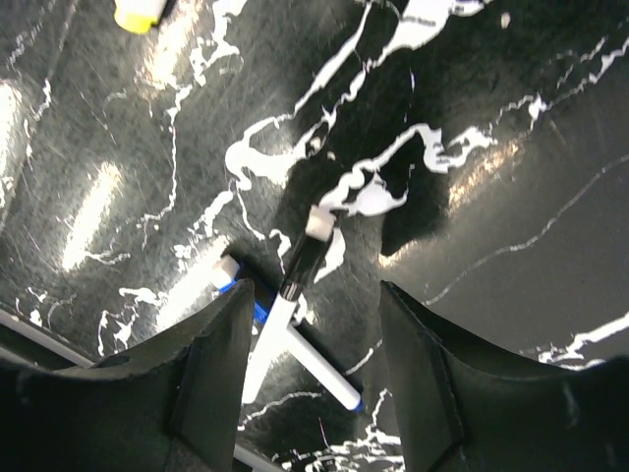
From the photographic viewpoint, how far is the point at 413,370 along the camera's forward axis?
95mm

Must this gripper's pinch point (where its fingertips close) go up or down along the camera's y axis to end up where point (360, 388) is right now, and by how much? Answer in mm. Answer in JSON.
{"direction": "down", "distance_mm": 62}

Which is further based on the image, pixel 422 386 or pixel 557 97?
pixel 557 97

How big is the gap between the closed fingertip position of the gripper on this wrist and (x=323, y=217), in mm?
28

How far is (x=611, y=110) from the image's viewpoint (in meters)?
0.117

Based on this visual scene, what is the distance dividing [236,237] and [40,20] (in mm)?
103

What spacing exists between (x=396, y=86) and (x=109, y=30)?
0.099m

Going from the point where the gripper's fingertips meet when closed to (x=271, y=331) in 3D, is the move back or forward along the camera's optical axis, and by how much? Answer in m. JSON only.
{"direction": "forward", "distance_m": 0.028}

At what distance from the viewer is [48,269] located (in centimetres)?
20.2

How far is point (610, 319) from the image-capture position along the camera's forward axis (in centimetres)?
15.8

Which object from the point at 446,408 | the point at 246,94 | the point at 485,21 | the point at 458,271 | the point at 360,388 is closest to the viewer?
the point at 446,408

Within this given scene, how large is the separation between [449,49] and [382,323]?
92 mm

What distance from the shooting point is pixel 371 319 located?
18.1cm

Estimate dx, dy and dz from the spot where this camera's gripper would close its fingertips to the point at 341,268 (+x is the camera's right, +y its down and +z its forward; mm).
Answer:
(12, -7, 18)

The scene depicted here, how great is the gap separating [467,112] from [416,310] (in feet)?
0.217

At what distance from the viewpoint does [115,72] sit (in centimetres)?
13.7

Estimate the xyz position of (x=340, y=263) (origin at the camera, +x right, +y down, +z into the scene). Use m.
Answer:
(0.010, 0.010, 0.166)

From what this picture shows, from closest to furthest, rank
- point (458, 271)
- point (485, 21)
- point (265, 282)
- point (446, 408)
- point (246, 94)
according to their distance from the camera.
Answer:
point (446, 408) → point (485, 21) → point (246, 94) → point (458, 271) → point (265, 282)

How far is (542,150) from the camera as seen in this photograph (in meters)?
0.127

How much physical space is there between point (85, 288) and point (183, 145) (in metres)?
0.112

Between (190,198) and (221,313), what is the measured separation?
6.9 centimetres

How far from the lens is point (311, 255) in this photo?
0.509 ft

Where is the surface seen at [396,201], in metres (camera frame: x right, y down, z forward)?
(0.030, -0.015, 0.146)

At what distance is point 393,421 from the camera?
0.222 meters

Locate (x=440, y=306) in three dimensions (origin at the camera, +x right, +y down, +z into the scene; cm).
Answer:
(5.4, 2.9, 17.0)

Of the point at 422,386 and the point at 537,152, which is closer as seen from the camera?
the point at 422,386
